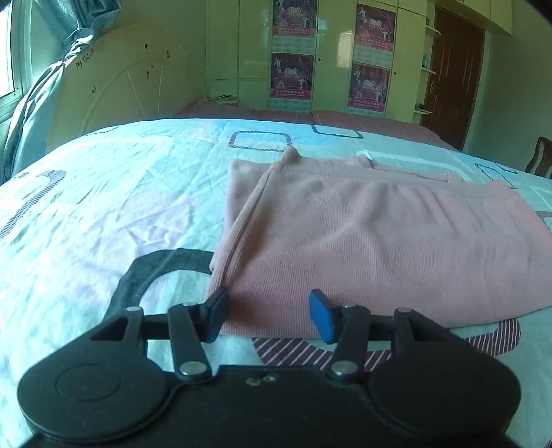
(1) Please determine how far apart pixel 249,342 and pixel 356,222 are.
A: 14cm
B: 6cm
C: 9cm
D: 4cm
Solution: A: 14cm
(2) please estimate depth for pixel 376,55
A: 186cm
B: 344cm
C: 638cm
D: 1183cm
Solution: A: 186cm
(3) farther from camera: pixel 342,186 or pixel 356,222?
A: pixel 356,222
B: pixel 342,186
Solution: B: pixel 342,186
